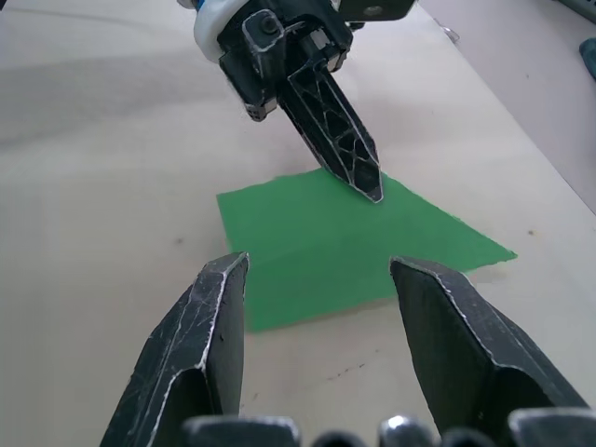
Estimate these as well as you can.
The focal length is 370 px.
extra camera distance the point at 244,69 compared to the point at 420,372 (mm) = 90
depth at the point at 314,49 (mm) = 173
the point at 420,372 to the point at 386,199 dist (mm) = 112
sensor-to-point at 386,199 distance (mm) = 186
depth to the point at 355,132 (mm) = 173
